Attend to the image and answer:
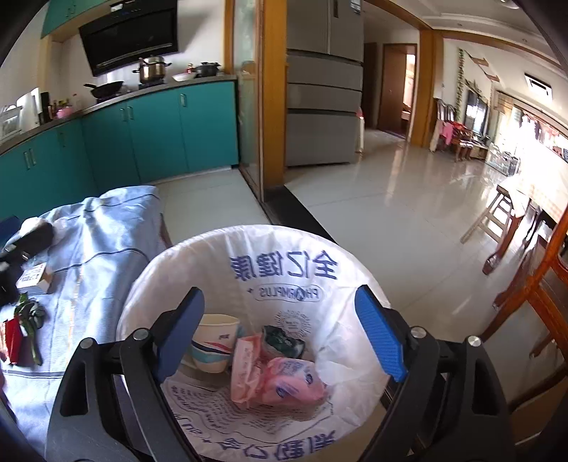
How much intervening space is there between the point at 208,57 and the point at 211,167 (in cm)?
113.1

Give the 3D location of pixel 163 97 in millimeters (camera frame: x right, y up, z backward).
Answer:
(-859, 972, -1206)

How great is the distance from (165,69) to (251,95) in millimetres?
972

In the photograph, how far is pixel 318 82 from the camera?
1.403 metres

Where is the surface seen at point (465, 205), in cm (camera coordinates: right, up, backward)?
(173.2, 23.8, -150.6)

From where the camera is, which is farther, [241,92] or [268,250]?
[241,92]

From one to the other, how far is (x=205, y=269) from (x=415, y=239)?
119.2 centimetres

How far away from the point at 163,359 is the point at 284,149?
1.417 metres

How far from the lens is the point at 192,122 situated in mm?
1416

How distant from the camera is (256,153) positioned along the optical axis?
4.081ft

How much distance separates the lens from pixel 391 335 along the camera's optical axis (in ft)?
0.236

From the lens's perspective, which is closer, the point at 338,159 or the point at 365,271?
the point at 365,271

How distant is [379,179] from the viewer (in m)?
1.758

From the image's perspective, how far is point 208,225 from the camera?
3.765ft

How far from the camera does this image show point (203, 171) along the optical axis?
168.1cm

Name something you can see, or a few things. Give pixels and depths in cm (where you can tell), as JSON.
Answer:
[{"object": "fridge", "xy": [323, 89], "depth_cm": 145.2}, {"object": "wooden stool", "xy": [493, 205]}, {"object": "pale blue cloth", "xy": [99, 235], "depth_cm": 25.8}, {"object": "white printed plastic bag", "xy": [284, 277], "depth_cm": 31.9}, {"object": "dark green wrapper", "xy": [282, 339], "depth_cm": 31.4}, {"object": "paper cup", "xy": [213, 341], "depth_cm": 28.5}]

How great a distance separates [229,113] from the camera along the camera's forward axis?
1488 millimetres

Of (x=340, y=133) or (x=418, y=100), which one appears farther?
(x=418, y=100)
